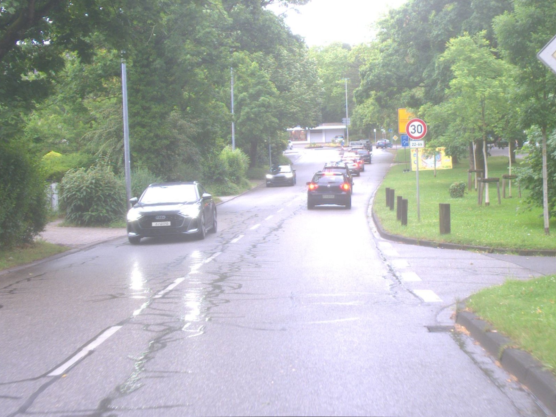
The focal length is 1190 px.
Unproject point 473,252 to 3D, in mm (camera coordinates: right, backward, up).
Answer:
(3915, -23750, -881)

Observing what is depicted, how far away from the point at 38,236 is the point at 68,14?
5.99 meters

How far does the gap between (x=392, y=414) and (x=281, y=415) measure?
0.73m

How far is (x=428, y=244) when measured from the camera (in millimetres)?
26743

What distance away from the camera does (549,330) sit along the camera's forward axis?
33.5ft

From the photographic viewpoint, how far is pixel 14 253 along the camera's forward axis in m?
24.1

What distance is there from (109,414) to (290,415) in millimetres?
1162

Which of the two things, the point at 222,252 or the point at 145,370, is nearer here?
the point at 145,370

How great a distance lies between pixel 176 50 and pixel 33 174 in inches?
786

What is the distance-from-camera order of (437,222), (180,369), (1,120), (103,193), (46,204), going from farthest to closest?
(103,193) → (437,222) → (46,204) → (1,120) → (180,369)

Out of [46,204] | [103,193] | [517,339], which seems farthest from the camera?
[103,193]

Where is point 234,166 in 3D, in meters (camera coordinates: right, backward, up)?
(-2.51, -68.37, 2.38)

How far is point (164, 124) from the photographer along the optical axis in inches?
1779

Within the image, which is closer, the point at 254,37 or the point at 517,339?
the point at 517,339

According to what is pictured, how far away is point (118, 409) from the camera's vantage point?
7.76 m

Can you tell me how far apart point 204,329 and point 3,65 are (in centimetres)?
1311

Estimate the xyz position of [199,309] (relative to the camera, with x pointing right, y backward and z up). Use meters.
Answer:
(-0.89, -13.68, -1.15)

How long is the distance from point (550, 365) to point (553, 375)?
280mm

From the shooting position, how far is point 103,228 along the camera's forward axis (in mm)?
34764

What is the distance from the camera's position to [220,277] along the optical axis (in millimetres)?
18025

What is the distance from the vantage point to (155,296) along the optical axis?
609 inches

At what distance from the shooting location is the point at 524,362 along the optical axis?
9252mm

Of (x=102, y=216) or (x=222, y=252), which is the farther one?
(x=102, y=216)
